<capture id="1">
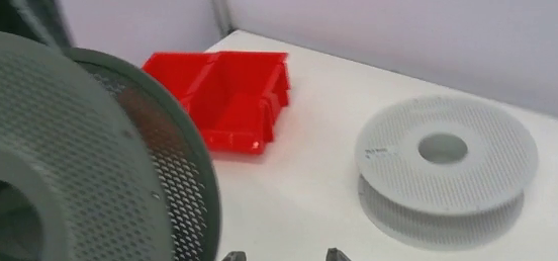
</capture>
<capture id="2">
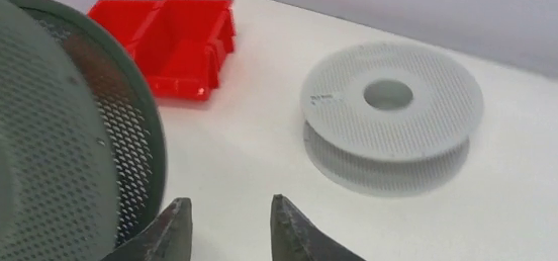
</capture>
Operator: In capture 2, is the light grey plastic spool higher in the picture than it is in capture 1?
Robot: yes
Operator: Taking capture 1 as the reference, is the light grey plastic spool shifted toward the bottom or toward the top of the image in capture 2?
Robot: toward the top
